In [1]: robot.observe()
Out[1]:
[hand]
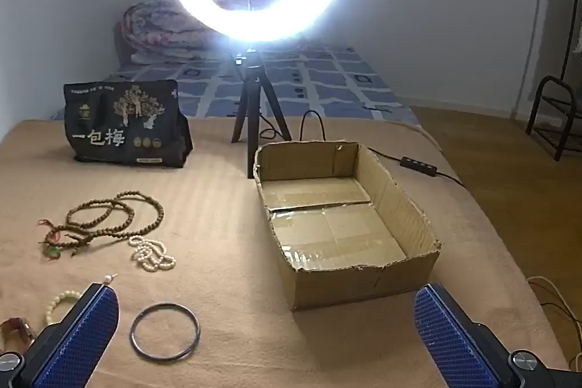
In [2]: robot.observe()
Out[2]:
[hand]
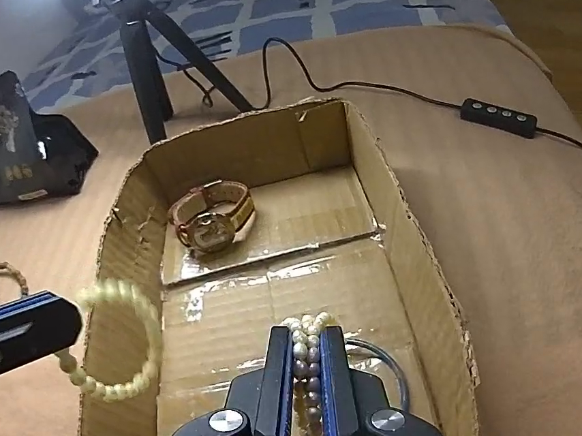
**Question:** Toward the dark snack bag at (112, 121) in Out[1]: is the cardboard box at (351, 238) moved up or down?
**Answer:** up

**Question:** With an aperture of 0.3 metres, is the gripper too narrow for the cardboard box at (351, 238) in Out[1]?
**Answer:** no

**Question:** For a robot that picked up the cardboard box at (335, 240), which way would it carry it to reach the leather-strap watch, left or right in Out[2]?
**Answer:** left

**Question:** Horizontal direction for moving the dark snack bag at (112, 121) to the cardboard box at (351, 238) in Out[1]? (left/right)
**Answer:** right

